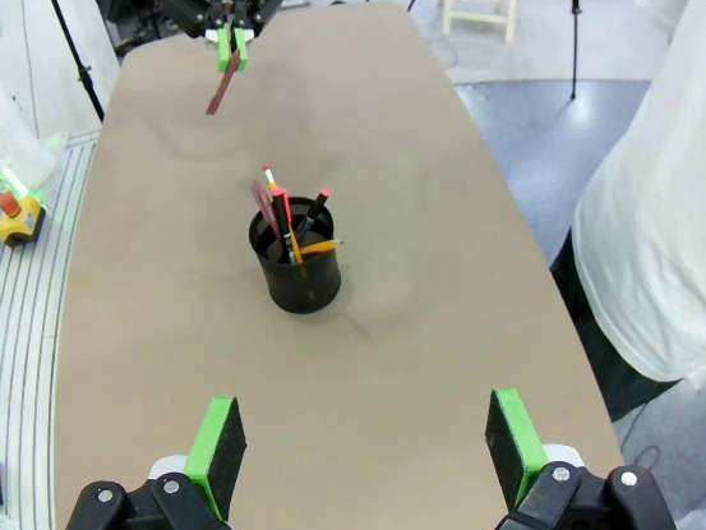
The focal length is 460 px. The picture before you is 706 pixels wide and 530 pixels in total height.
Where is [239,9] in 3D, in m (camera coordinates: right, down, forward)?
(-0.109, -0.245, 0.390)

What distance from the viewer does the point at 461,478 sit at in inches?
15.68

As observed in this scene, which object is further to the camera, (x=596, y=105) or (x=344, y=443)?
(x=596, y=105)

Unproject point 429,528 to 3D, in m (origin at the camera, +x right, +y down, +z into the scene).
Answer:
(0.070, 0.240, 0.374)

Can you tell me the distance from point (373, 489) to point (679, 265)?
1.399ft

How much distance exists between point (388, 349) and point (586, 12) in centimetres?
352.3

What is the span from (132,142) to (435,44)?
2266mm

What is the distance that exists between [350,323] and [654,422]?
4.236 ft

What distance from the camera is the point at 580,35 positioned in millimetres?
2601

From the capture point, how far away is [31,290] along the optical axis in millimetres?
693

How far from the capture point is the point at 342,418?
43.7 cm

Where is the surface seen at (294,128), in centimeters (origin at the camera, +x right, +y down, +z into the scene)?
(-8.8, -20.4, 67.1)

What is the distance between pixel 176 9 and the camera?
0.37 meters

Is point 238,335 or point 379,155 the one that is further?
point 379,155

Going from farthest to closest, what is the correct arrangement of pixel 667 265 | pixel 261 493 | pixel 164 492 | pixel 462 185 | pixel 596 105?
pixel 596 105 > pixel 462 185 > pixel 667 265 > pixel 261 493 > pixel 164 492

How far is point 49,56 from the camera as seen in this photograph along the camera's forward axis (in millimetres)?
1412

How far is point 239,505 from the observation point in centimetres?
39.1

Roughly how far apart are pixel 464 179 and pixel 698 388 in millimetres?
1357

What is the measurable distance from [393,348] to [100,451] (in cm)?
33.8

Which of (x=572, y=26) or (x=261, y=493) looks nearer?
(x=261, y=493)

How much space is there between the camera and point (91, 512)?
78mm

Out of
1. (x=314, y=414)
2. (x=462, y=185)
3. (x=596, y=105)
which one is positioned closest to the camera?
(x=314, y=414)

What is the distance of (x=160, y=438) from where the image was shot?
42.8 cm
